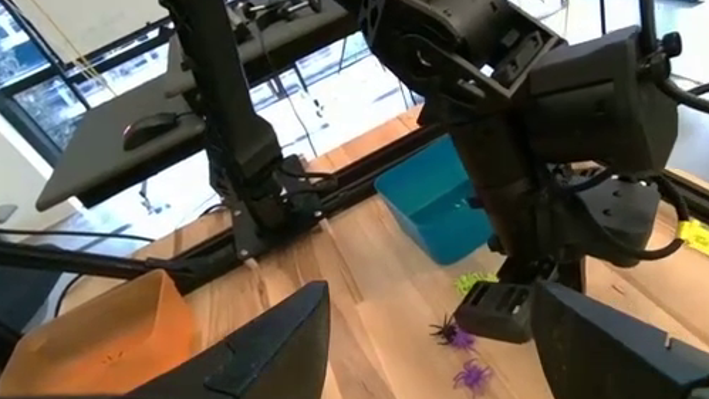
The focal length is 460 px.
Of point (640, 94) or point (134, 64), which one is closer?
point (640, 94)

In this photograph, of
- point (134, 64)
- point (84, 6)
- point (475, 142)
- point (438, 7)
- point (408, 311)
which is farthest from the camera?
point (134, 64)

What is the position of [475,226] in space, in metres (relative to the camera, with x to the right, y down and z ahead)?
(0.125, 0.028, 0.464)

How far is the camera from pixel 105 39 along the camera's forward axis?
2739 mm

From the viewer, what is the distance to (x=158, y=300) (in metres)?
0.561

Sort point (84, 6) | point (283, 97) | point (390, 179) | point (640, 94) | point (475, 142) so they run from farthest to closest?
1. point (283, 97)
2. point (84, 6)
3. point (390, 179)
4. point (475, 142)
5. point (640, 94)

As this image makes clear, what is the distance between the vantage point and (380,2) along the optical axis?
26.5cm

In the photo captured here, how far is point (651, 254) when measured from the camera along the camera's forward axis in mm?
279

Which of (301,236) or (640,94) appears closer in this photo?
(640,94)

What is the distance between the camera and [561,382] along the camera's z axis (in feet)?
0.282

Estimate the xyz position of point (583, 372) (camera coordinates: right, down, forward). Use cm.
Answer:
(4.1, 3.1, 7.8)

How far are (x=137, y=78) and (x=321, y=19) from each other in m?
2.371

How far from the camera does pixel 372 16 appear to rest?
276 millimetres

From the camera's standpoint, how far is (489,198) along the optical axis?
30.5 centimetres

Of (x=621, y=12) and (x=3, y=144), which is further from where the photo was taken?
(x=3, y=144)

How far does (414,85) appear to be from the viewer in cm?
27.6

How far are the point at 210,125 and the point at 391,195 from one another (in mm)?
216

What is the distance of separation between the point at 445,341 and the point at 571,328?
1.119 ft

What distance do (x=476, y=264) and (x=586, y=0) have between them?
3.174 meters

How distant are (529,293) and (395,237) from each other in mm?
257

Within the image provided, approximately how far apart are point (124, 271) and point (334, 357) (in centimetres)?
30.7

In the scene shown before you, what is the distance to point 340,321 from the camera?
0.474m

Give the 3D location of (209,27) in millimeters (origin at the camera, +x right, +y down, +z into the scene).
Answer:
(-128, -153, 430)
